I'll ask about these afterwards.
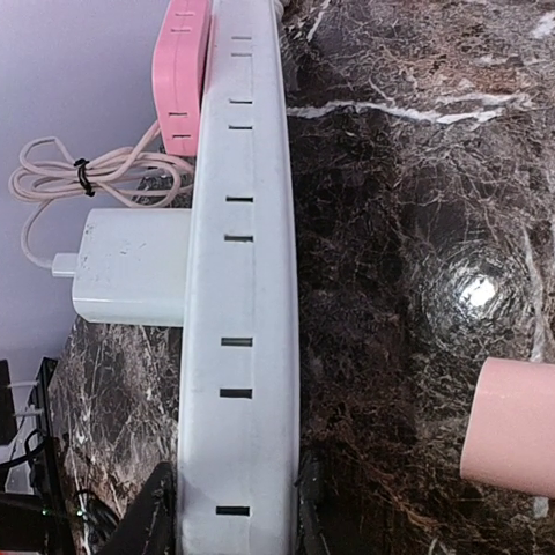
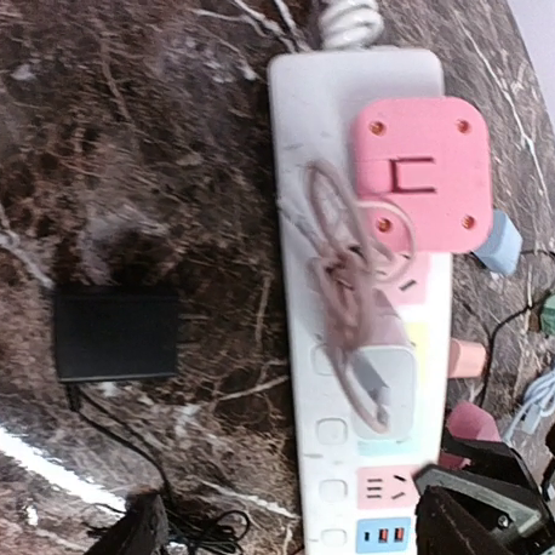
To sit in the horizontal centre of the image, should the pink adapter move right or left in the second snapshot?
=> Left.
